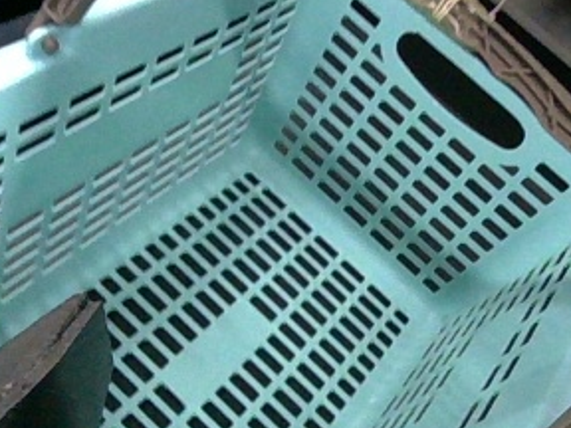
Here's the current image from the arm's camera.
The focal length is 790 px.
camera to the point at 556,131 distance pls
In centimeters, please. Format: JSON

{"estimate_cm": 27.7}

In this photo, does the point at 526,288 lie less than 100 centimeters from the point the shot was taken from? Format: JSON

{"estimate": true}

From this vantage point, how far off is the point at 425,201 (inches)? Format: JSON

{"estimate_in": 22.6}

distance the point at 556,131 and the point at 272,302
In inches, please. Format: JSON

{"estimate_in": 12.5}

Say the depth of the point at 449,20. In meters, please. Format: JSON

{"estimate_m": 0.279}

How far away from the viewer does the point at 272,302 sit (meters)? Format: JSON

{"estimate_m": 0.562}

